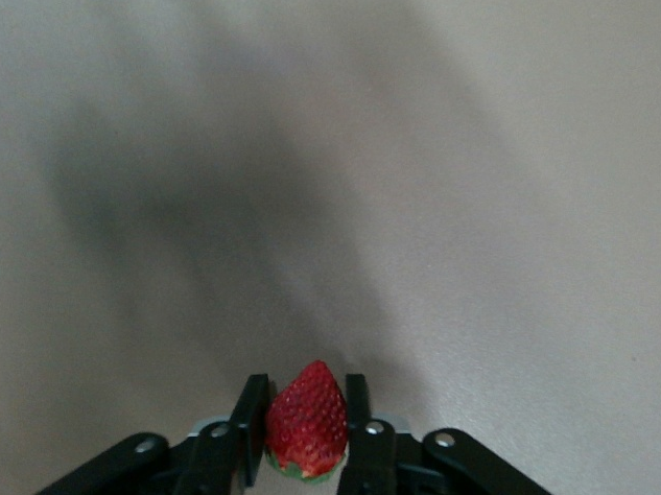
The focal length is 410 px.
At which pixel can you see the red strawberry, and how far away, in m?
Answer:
(307, 421), 0.129 meters
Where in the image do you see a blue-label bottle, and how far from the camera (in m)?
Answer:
blue-label bottle not found
